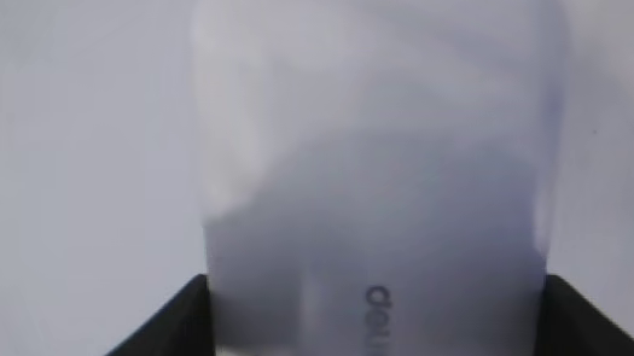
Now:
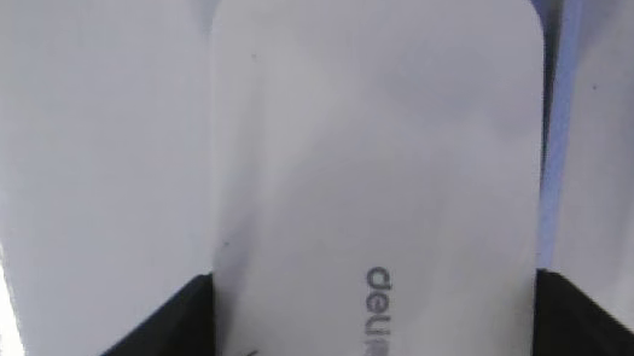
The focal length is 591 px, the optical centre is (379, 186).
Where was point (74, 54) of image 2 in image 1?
[81, 20]
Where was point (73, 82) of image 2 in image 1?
[79, 34]
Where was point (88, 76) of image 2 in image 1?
[87, 31]
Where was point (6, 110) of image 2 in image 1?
[42, 48]
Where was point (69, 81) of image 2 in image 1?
[77, 33]
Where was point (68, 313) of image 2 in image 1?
[60, 167]
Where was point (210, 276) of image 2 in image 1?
on the gripper
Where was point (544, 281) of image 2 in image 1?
on the gripper
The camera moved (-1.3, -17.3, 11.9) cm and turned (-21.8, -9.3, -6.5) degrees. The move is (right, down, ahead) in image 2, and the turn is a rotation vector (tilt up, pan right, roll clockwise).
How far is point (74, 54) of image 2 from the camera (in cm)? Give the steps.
In image 1: (81, 20)
Lens distortion: small
Without the rotation = (81, 20) rotated by (21.8, 9.3, 6.5) degrees = (181, -278)
Disparity in y = -278 - 54 = -332 px
Pixels from centre = -278 - 186 = -464 px
Depth = (focal length · move down - pixels from centre · move ahead) / disparity = (591 · (-17.3) - (-464) · 11.9) / (-332) = (-10224.3 - (-5521.6)) / (-332) = -4702.7 / (-332) = 14.2 cm
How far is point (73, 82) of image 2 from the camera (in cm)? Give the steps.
In image 1: (79, 34)
Lens distortion: small
Without the rotation = (79, 34) rotated by (21.8, 9.3, 6.5) degrees = (180, -259)
Disparity in y = -259 - 82 = -341 px
Pixels from centre = -259 - 186 = -445 px
Depth = (focal length · move down - pixels from centre · move ahead) / disparity = (591 · (-17.3) - (-445) · 11.9) / (-341) = (-10224.3 - (-5295.5)) / (-341) = -4928.8 / (-341) = 14.5 cm
